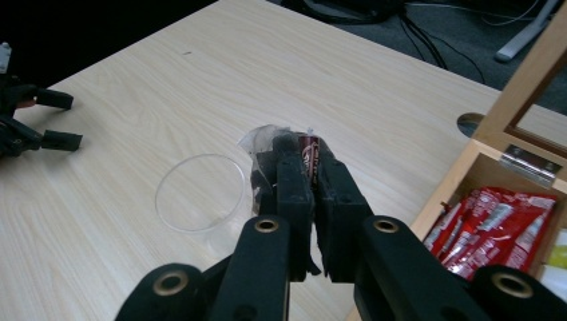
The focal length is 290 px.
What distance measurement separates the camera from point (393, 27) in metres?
1.68

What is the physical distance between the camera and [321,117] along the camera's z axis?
391 mm

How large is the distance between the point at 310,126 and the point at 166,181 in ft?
0.67

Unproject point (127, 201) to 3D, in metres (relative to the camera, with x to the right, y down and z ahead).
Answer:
(-0.179, 0.047, 0.333)

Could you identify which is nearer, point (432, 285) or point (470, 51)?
point (432, 285)

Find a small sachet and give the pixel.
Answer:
(304,151)

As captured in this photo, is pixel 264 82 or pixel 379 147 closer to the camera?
pixel 379 147

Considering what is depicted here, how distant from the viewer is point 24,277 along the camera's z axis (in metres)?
0.29

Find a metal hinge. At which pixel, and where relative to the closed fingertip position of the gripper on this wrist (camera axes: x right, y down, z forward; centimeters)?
(528,163), offset (19.6, -0.3, 12.8)

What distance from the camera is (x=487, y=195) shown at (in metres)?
0.23

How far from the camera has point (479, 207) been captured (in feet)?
0.73

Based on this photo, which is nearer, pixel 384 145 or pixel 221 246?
pixel 221 246

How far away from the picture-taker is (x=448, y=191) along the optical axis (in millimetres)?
228

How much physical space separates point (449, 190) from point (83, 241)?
359mm

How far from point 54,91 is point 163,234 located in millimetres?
295

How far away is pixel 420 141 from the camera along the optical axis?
356mm

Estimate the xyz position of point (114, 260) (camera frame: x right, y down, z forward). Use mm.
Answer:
(-171, 101, 292)

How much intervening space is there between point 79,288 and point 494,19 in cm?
217.8

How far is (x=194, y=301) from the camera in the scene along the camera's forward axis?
0.06 m
